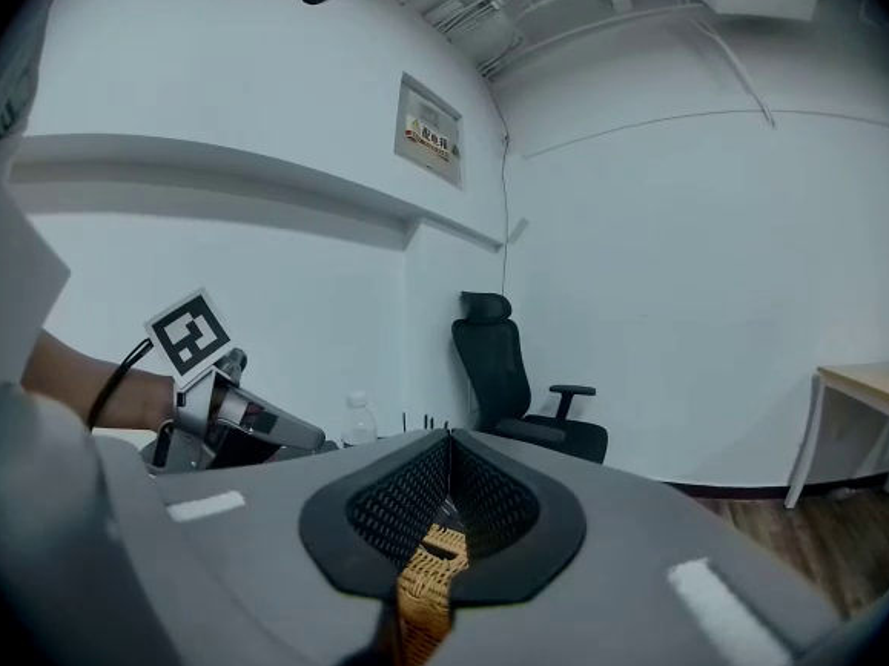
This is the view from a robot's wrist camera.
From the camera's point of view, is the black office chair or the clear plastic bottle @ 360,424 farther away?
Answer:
The black office chair.
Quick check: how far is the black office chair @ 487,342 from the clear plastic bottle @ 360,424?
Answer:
About 835 mm.
